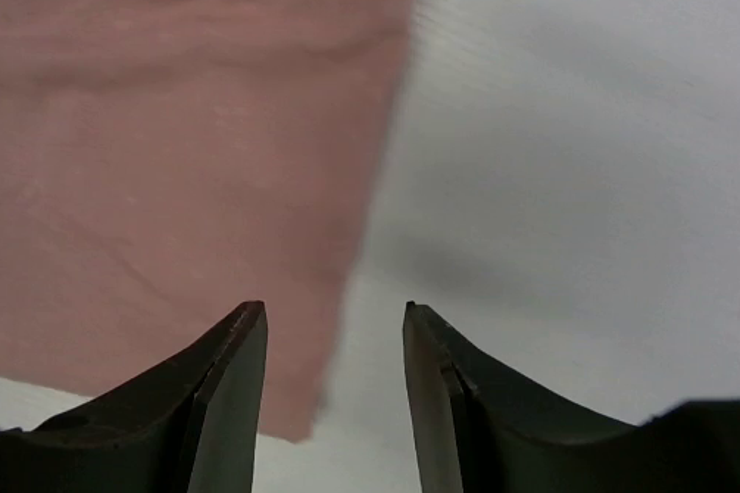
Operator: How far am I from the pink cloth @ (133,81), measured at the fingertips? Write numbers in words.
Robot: Four inches.
